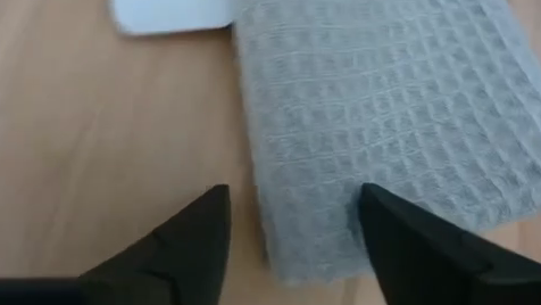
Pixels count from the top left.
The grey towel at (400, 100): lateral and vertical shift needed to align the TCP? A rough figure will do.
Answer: Right: 4 cm / up: 2 cm
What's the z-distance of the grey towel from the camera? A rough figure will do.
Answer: 12 cm
